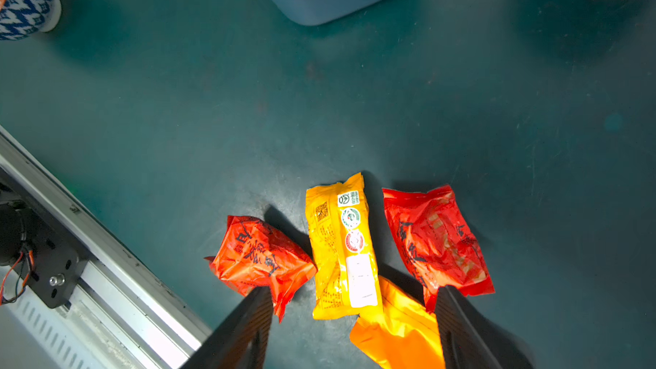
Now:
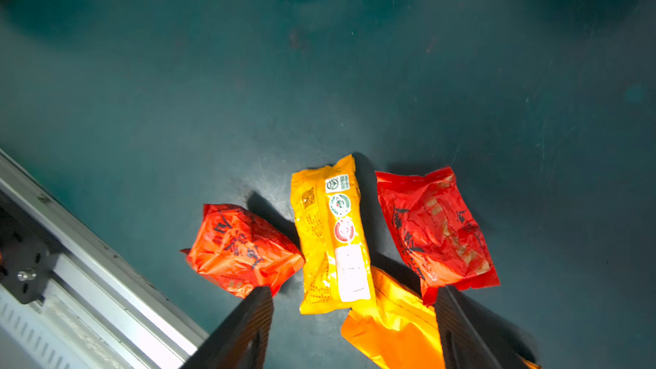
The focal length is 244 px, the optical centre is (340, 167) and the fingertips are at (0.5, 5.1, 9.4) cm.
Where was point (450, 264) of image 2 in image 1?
[450, 273]
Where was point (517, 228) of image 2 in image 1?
[511, 241]
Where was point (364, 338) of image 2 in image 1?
[371, 343]
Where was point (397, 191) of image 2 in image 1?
[401, 206]
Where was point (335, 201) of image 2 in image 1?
[347, 214]
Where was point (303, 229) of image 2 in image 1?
[316, 240]
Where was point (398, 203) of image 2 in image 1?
[403, 217]
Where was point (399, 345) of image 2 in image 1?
[404, 351]
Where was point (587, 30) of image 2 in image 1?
[569, 66]
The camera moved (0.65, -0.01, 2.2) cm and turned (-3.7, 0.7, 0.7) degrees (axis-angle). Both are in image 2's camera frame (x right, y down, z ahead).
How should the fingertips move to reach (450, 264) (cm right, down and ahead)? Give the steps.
Same point in image 1: (450, 273)
Lens distortion: small, but non-square pixels can throw off triangulation
Estimated depth ≈ 15.7 cm
Right of the camera ≈ 7.1 cm
Down from the camera ≈ 5.8 cm
From the fingertips = (right, down, depth) - fingertips = (7.1, 5.8, 15.7) - (0.5, 5.1, 9.4) = (6.6, 0.7, 6.3) cm
Would the fingertips close on that exact spot? no
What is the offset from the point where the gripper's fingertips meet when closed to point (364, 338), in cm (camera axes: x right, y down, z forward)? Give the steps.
Same point in image 1: (371, 343)
Lens distortion: small
With the camera's turn undone = (371, 343) rotated by (3.7, -0.7, -0.7) degrees = (369, 319)
Parallax in y = 319 - 338 = -19 px
Pixels from centre = 319 - 167 = 152 px
Depth = (focal length * move down - pixels from centre * move ahead) / parallax = (244 * (-0.01) - 152 * 2.2) / (-19) = (-2.44 - 334.4) / (-19) = -336.84 / (-19) = 17.7 cm
Right of the camera ≈ 1.8 cm
Down from the camera ≈ 11.5 cm
From the fingertips = (right, down, depth) - fingertips = (1.8, 11.5, 17.7) - (0.5, 5.1, 9.4) = (1.3, 6.4, 8.3) cm
Would the fingertips close on that exact spot? no
